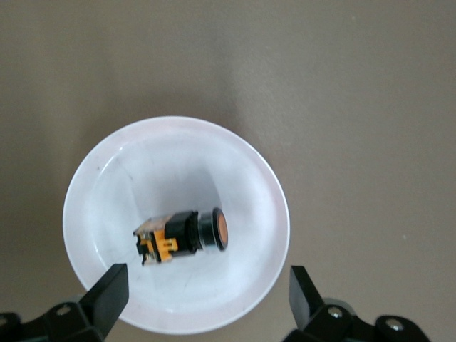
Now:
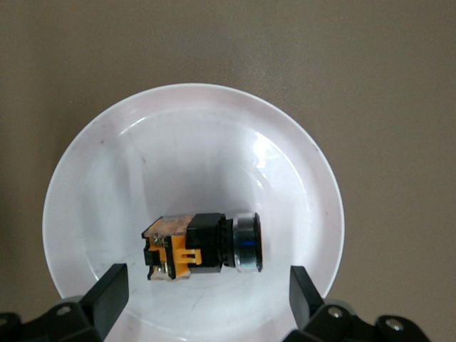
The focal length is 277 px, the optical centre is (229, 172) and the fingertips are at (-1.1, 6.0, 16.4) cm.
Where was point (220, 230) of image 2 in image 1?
[189, 223]
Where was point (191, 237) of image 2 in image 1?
[168, 231]
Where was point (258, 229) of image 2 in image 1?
[216, 219]
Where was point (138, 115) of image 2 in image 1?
[122, 145]
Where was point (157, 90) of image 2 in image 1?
[132, 126]
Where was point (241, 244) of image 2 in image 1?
[204, 232]
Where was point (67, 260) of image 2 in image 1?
[84, 259]
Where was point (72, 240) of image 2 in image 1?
[86, 243]
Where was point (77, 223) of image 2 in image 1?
[88, 230]
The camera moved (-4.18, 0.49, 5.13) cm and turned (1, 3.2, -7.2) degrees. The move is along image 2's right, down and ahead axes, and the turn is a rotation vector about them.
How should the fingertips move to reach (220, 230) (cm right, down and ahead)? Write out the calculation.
Same point in image 1: (189, 223)
Lens distortion: small
Without the rotation = (189, 223) rotated by (-1, -3.2, 7.2) degrees = (166, 222)
Parallax in x = 166 - 220 = -54 px
Pixels from centre = 166 - 229 = -63 px
Depth = (focal length * move right - pixels from centre * move ahead) / parallax = (277 * (-4.18) - (-63) * 5.13) / (-54) = (-1157.86 - (-323.19)) / (-54) = -834.67 / (-54) = 15.5 cm
Right of the camera = (x - centre x) * depth / focal length = (220 - 229) * 15.5 / 277 = -0.5 cm
Down from the camera = (y - centre y) * depth / focal length = (230 - 172) * 15.5 / 277 = 3.2 cm
From the fingertips = (right, down, depth) - fingertips = (-0.5, 3.2, 15.5) - (-1.1, 6.0, 16.4) = (0.6, -2.8, -0.9) cm
Would closing now pinch that exact spot? no
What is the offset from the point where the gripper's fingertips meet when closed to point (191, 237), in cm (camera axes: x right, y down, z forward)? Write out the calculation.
Same point in image 1: (168, 231)
Lens distortion: small
Without the rotation = (168, 231) rotated by (-1, -3.2, 7.2) degrees = (144, 228)
Parallax in x = 144 - 191 = -47 px
Pixels from centre = 144 - 229 = -85 px
Depth = (focal length * move right - pixels from centre * move ahead) / parallax = (277 * (-4.18) - (-85) * 5.13) / (-47) = (-1157.86 - (-436.05)) / (-47) = -721.81 / (-47) = 15.4 cm
Right of the camera = (x - centre x) * depth / focal length = (191 - 229) * 15.4 / 277 = -2.1 cm
Down from the camera = (y - centre y) * depth / focal length = (237 - 172) * 15.4 / 277 = 3.6 cm
From the fingertips = (right, down, depth) - fingertips = (-2.1, 3.6, 15.4) - (-1.1, 6.0, 16.4) = (-1.0, -2.4, -1.0) cm
Would closing now pinch that exact spot? no
